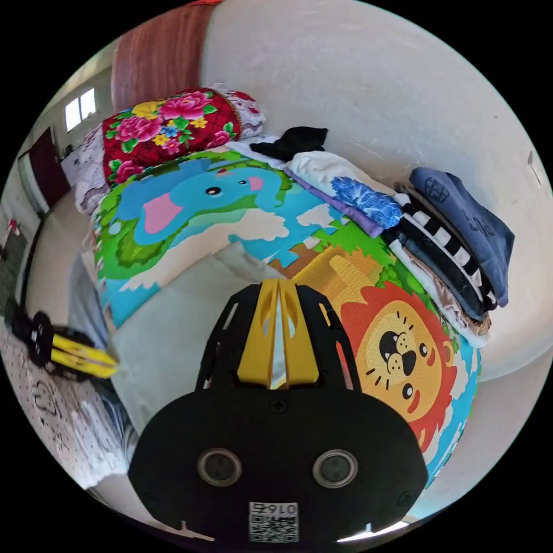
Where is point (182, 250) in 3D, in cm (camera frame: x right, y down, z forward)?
(-24.4, -8.1, 36.5)

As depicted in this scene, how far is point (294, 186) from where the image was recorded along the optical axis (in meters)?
0.59

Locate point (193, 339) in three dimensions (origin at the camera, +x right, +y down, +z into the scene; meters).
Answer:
(-0.154, 0.105, 0.261)

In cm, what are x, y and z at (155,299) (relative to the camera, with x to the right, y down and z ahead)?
(-26.1, 3.7, 28.4)

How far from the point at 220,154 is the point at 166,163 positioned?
11.67 inches

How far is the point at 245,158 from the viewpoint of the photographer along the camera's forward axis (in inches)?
26.86

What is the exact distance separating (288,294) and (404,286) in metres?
0.49

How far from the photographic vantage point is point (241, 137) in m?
0.80

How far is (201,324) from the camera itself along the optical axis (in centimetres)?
27.6

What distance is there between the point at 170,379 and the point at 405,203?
736 millimetres

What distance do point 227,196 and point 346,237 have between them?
0.42 m

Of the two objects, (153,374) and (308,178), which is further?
(308,178)

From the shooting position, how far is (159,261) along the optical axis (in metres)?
0.34

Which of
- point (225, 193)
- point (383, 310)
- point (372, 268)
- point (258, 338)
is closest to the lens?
point (258, 338)

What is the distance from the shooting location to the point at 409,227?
398 millimetres

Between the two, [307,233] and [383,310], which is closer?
[383,310]

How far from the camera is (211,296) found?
30.4 centimetres

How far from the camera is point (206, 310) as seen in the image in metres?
0.29

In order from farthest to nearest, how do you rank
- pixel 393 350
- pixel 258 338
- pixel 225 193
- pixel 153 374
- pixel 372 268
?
pixel 225 193
pixel 372 268
pixel 393 350
pixel 153 374
pixel 258 338

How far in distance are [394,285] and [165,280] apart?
61.3 cm

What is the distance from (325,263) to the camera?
406 mm

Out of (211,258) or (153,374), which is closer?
(153,374)

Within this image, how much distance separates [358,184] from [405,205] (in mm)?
168
